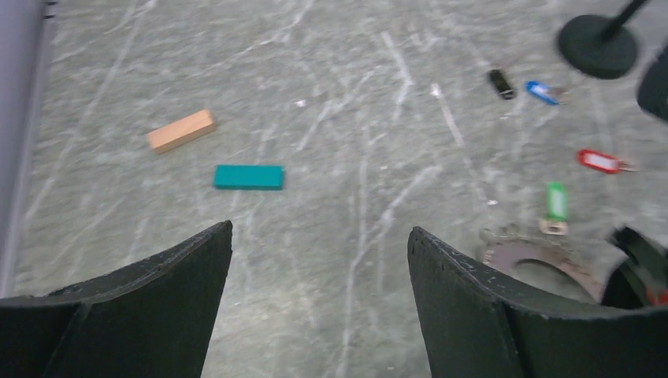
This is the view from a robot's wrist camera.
Suppose the frame were flipped horizontally; would the teal block near (235, 177) then be leftward of the green tag near (558, 198)?

no

If a reach ended at the green tag near (558, 198) instead of the teal block near (235, 177), which way must the arm go to fix it, left or right?

left

